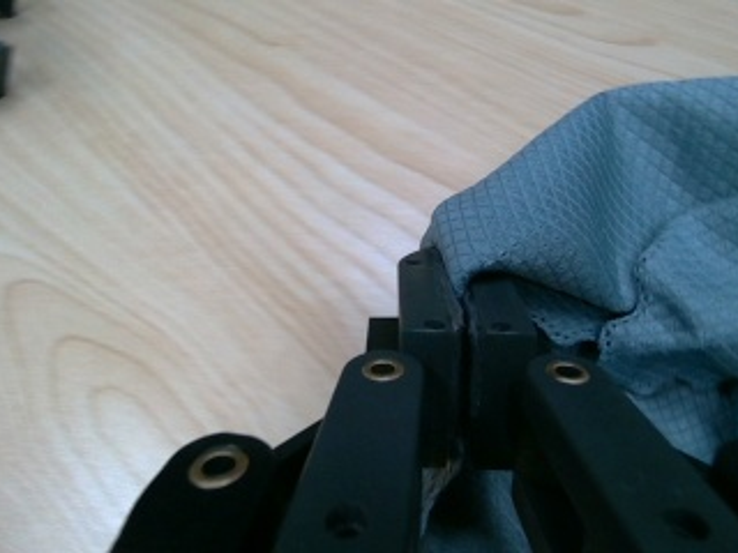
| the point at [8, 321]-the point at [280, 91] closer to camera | The point at [8, 321] |
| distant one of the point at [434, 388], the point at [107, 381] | The point at [107, 381] |
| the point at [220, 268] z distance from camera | 6 inches |
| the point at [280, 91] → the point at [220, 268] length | 3 inches |
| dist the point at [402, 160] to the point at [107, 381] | 4 inches |
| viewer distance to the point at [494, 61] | 8 inches |
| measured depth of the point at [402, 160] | 7 inches |
